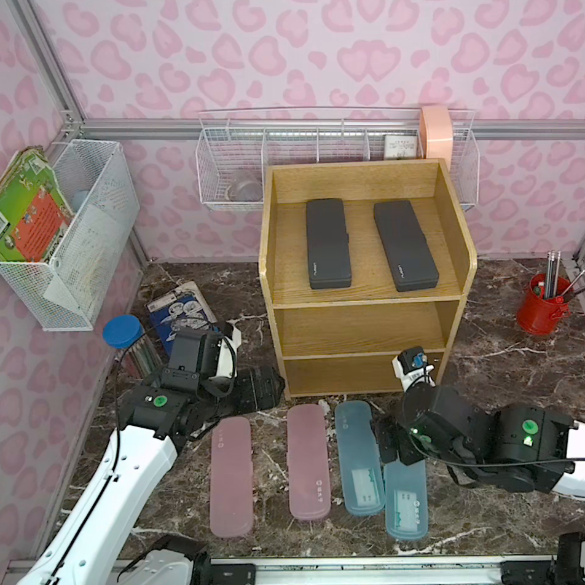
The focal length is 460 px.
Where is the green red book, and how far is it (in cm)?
(24, 214), 73.3 cm
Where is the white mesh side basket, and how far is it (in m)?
(66, 290), 0.736 m
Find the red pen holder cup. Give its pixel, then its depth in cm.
(543, 305), 102.7 cm
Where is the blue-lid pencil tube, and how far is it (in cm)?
(137, 357), 87.5 cm
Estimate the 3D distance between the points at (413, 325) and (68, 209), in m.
0.672
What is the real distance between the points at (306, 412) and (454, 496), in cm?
32.7
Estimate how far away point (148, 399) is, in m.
0.540
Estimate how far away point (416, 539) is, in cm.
79.9
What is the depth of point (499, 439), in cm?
48.7
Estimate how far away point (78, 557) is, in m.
0.416
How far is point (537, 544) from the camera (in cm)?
79.4
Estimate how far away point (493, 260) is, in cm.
123.4
